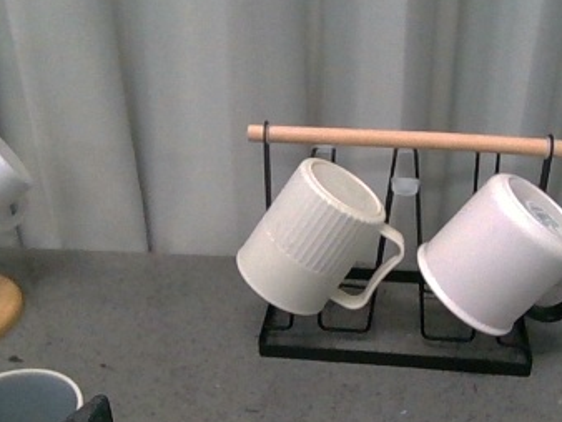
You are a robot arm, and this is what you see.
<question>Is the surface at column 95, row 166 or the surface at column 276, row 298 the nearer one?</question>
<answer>The surface at column 276, row 298.</answer>
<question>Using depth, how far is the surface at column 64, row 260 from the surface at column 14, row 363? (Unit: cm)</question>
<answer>17.2 centimeters.</answer>
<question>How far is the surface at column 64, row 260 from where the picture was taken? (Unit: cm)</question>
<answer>71.2 centimeters.</answer>
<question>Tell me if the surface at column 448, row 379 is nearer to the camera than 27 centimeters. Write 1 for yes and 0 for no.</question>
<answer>0</answer>
